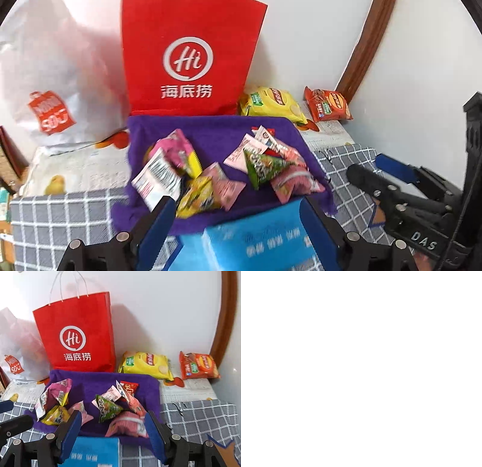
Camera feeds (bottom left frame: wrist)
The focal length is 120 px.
How far would I have to move to get from the red chip bag near 199,366 to pixel 157,306 in a straight line?
Answer: About 27.2 cm
Of the two, the grey checked cloth near 199,420 and the yellow chip bag near 146,364, which one is farther back?
Answer: The yellow chip bag
How far off is the grey checked cloth near 199,420 from the box near 91,458?
Answer: About 29.6 cm
How far off is the box near 91,458 from whoever took this picture?
Answer: About 16.5 cm
Quick one: depth of the red chip bag near 199,366?
Answer: About 40.4 cm
camera to pixel 27,433 distance pls
Answer: About 23.6 cm
how far the yellow chip bag near 146,364 from pixel 133,323
Answer: About 15.7 cm
Distance of pixel 130,366 from the lens?
Answer: About 40.1 cm
